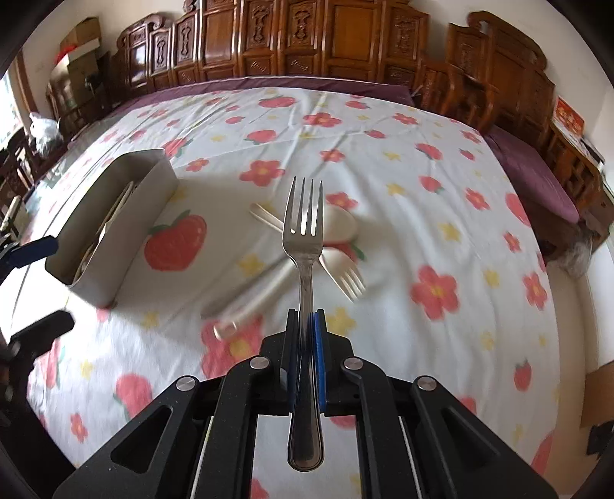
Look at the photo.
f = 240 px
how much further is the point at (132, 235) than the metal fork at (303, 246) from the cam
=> about 6.5 cm
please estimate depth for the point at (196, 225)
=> about 24.0 cm
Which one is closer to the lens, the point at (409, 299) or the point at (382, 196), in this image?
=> the point at (409, 299)
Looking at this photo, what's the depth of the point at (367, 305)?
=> about 19.3 cm
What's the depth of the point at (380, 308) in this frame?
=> about 19.1 cm
